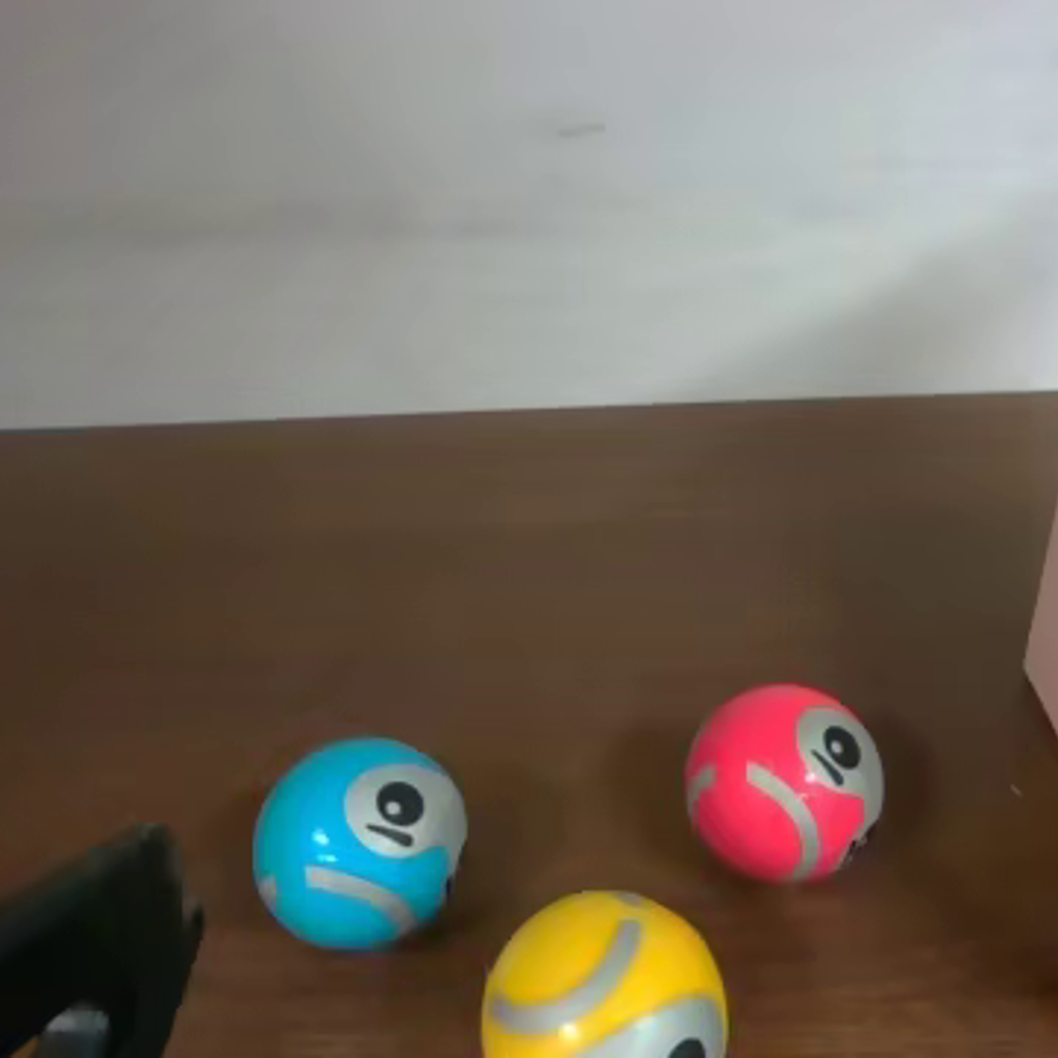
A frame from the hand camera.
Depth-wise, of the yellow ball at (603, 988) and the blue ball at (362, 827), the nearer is the yellow ball.
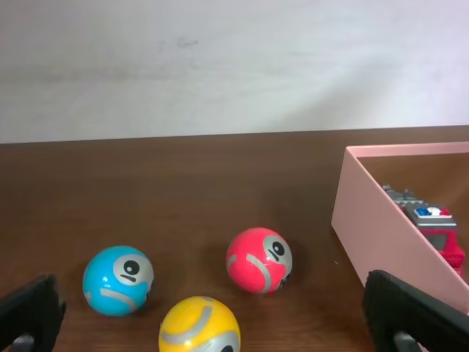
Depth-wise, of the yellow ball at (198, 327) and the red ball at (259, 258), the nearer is the yellow ball.
